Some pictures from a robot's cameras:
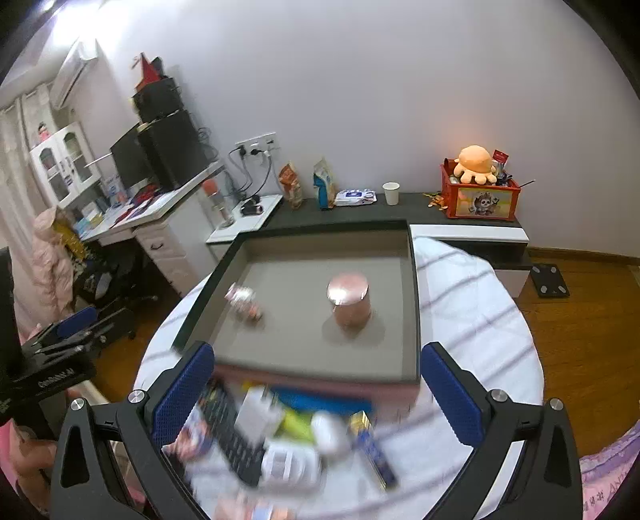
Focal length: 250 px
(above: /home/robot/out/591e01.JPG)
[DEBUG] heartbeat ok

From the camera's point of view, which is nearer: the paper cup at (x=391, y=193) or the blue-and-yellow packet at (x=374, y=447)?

the blue-and-yellow packet

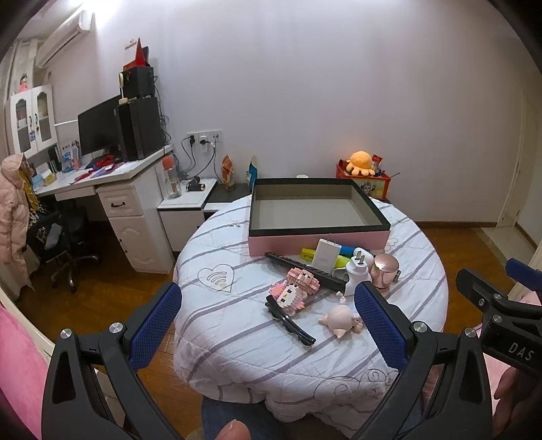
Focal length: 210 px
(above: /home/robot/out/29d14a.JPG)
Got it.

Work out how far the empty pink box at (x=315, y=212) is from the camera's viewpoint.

0.519 metres

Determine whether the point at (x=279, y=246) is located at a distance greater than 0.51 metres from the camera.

no

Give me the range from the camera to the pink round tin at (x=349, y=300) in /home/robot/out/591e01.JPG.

0.258 metres

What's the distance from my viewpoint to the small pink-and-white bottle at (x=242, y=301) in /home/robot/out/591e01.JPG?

0.313 metres

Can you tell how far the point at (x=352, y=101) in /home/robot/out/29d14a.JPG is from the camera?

1.117 metres

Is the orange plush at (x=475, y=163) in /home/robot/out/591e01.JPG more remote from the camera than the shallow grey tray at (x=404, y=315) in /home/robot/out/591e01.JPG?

yes

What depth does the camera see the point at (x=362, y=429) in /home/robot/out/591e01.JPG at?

0.191 metres

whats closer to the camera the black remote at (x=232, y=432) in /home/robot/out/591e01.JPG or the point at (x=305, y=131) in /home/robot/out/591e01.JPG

the black remote at (x=232, y=432) in /home/robot/out/591e01.JPG

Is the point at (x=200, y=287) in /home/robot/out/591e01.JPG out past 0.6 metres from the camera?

no

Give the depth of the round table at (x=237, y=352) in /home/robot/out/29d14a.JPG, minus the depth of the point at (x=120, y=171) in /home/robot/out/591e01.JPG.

-0.985 metres

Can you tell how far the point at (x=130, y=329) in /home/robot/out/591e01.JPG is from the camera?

0.150 metres

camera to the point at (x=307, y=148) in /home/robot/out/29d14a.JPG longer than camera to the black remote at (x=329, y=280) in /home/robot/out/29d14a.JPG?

yes

